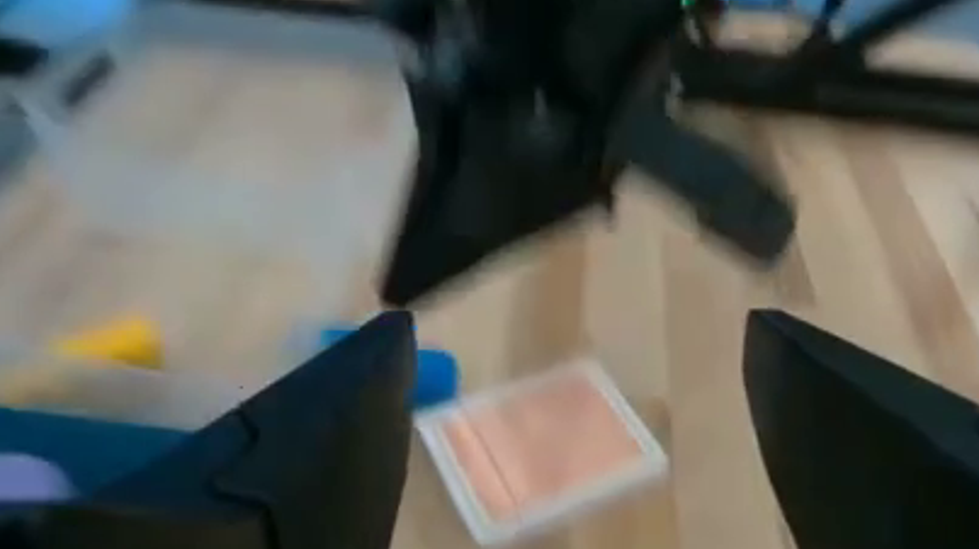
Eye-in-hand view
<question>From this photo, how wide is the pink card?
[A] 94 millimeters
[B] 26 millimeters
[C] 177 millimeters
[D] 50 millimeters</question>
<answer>A</answer>
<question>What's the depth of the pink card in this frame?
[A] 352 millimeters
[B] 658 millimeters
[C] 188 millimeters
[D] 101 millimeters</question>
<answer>A</answer>
